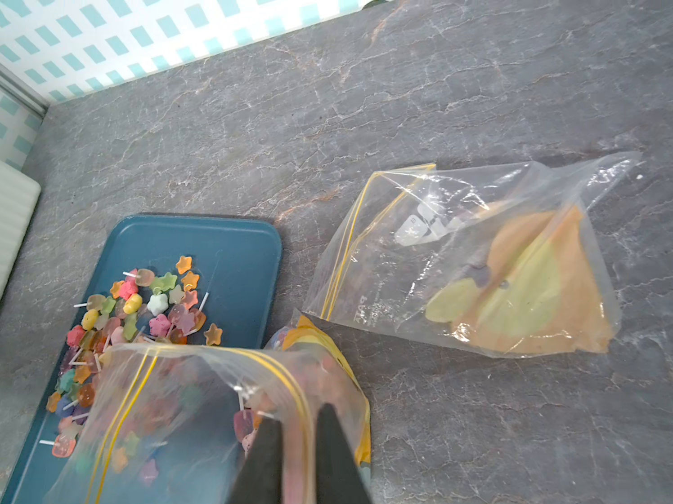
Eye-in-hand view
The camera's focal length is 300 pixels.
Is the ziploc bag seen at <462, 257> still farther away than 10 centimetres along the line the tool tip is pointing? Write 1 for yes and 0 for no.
1
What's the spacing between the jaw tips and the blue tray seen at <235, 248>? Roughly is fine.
28 centimetres
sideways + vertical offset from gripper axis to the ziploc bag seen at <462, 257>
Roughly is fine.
right: 15 centimetres / down: 3 centimetres
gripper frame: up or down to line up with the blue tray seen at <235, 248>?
down
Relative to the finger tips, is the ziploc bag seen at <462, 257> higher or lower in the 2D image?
higher
